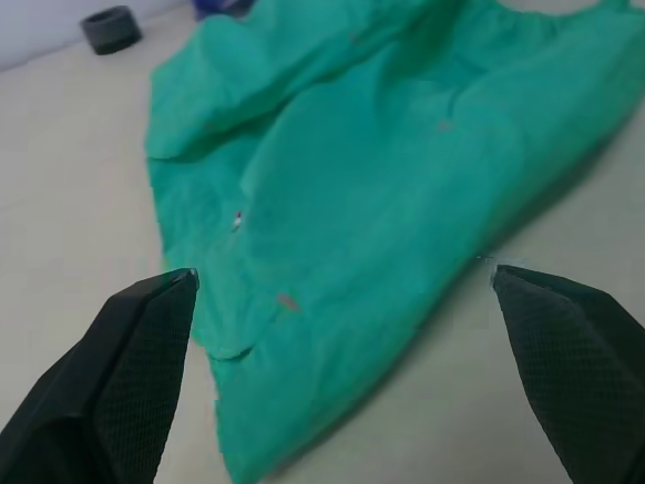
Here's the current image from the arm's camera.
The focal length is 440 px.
(1) Checking: how far is the point at 483,240 from my camera right now (cm)? Return JSON.
Solution: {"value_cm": 16.6}
(2) What's the depth of the point at 440,27 in this frame (cm)? Return JSON.
Solution: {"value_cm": 28.7}
(3) Is the distance from the camera to the point at 170,244 smaller than the distance from the camera to the point at 274,62? Return JSON.
Solution: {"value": true}
(4) Is the point at 507,75 or is the point at 416,274 the farther one from the camera? Return JSON.
Solution: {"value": "point at 507,75"}
(5) Any idea how far the point at 274,62 is from the point at 170,244 (cm)? Return JSON.
Solution: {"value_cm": 13.1}
(6) Any idea how far the point at 246,279 is from the point at 483,240 (cm)? Return JSON.
Solution: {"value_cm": 9.5}
(7) How far is the point at 440,27 from the point at 416,274 (cm)? Return JSON.
Solution: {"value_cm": 20.4}
